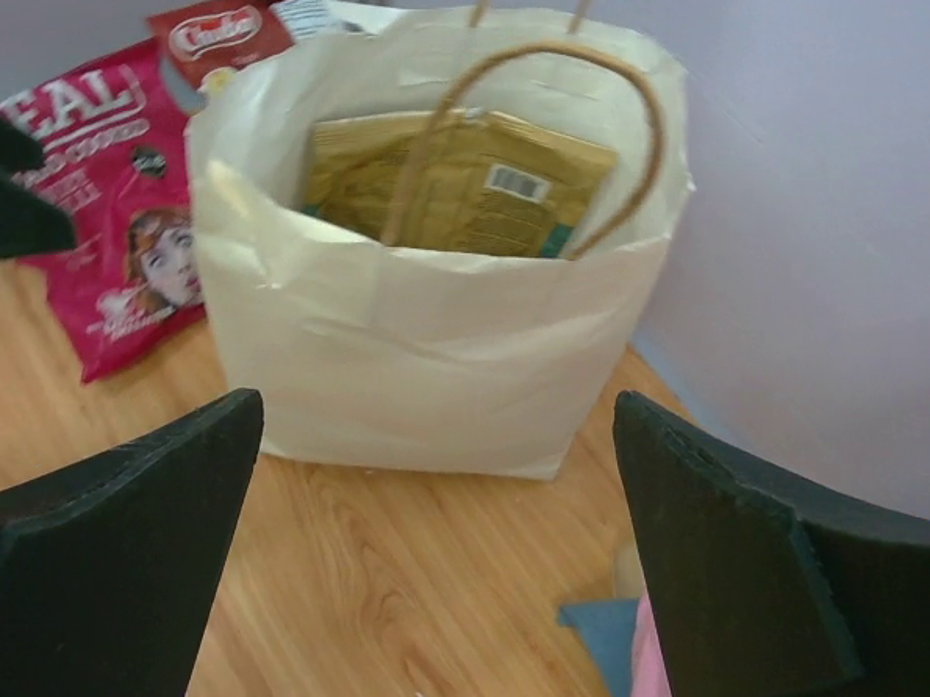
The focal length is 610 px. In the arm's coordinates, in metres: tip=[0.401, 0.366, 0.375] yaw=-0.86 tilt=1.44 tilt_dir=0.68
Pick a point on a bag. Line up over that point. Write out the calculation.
Bag: at (414, 360)
Where the gripper would land: (325, 605)
Offset right in the image ~ 0.016 m
Offset up in the image ~ 0.083 m
Image right, in the arm's axes = (cos(yaw), sin(yaw)) = (cos(-0.86), sin(-0.86)) = (0.652, -0.758)
Image up, in the arm's axes = (-sin(yaw), cos(yaw)) = (0.758, 0.652)
Move = offset right * image right + offset up * image up = 0.016 * (0.652, -0.758) + 0.083 * (0.758, 0.652) = (0.073, 0.042) m
Goal = tip + move = (0.401, 0.366) + (0.073, 0.042) = (0.474, 0.408) m
Length of the move = sqrt(0.073**2 + 0.042**2) = 0.084 m
Lined up before the move (within 0.02 m)? 0.084 >= 0.02, so no
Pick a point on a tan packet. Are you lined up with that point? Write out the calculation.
Tan packet: at (508, 185)
Where the gripper would land: (325, 605)
Offset right in the image ~ 0.087 m
Offset up in the image ~ 0.263 m
Image right, in the arm's axes = (cos(yaw), sin(yaw)) = (cos(-0.86), sin(-0.86)) = (0.652, -0.758)
Image up, in the arm's axes = (-sin(yaw), cos(yaw)) = (0.758, 0.652)
Move = offset right * image right + offset up * image up = 0.087 * (0.652, -0.758) + 0.263 * (0.758, 0.652) = (0.256, 0.106) m
Goal = tip + move = (0.401, 0.366) + (0.256, 0.106) = (0.657, 0.472) m
Length of the move = sqrt(0.256**2 + 0.106**2) = 0.277 m
Lined up (within 0.02 m)? 0.277 >= 0.02, so no
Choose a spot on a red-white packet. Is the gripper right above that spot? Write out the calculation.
Red-white packet: at (124, 291)
Where the gripper would land: (325, 605)
Offset right in the image ~ -0.187 m
Offset up in the image ~ 0.216 m
Image right, in the arm's axes = (cos(yaw), sin(yaw)) = (cos(-0.86), sin(-0.86)) = (0.652, -0.758)
Image up, in the arm's axes = (-sin(yaw), cos(yaw)) = (0.758, 0.652)
Move = offset right * image right + offset up * image up = -0.187 * (0.652, -0.758) + 0.216 * (0.758, 0.652) = (0.042, 0.283) m
Goal = tip + move = (0.401, 0.366) + (0.042, 0.283) = (0.443, 0.649) m
Length of the move = sqrt(0.042**2 + 0.283**2) = 0.286 m
Lined up (within 0.02 m)? 0.286 >= 0.02, so no
